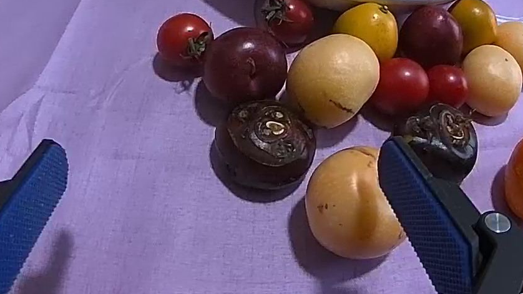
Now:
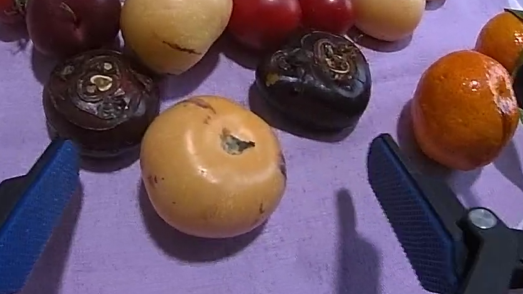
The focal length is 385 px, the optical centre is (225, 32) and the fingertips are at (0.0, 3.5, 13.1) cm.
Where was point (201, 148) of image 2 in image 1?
[365, 185]
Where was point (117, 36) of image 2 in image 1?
[281, 90]
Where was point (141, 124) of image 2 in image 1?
[303, 165]
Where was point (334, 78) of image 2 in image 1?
[452, 143]
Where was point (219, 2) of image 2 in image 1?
[374, 73]
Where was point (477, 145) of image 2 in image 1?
out of view
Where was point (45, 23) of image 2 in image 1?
[225, 72]
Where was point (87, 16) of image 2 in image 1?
[262, 71]
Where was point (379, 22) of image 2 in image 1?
[486, 100]
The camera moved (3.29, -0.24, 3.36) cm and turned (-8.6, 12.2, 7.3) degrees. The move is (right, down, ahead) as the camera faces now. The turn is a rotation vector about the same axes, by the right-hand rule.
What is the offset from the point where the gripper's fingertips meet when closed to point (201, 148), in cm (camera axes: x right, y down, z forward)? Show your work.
In image 1: (365, 185)
Lens distortion: too large to triangulate
Estimated depth ≈ 9.9 cm
Right of the camera = (x − centre x) × depth / focal length = (201 − 225) × 9.9 / 385 = -0.6 cm
Down from the camera = (y − centre y) × depth / focal length = (148 − 32) × 9.9 / 385 = 3.0 cm
From the fingertips = (right, down, depth) − fingertips = (-0.6, 3.0, 9.9) − (0.0, 3.5, 13.1) = (-0.6, -0.5, -3.2) cm
Between the fingers? maybe
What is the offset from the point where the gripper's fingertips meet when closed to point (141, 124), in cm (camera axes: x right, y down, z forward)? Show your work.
In image 1: (303, 165)
Lens distortion: too large to triangulate
Estimated depth ≈ 12.5 cm
Right of the camera = (x − centre x) × depth / focal length = (141 − 225) × 12.5 / 385 = -2.7 cm
Down from the camera = (y − centre y) × depth / focal length = (124 − 32) × 12.5 / 385 = 3.0 cm
From the fingertips = (right, down, depth) − fingertips = (-2.7, 3.0, 12.5) − (0.0, 3.5, 13.1) = (-2.7, -0.5, -0.6) cm
Between the fingers? maybe
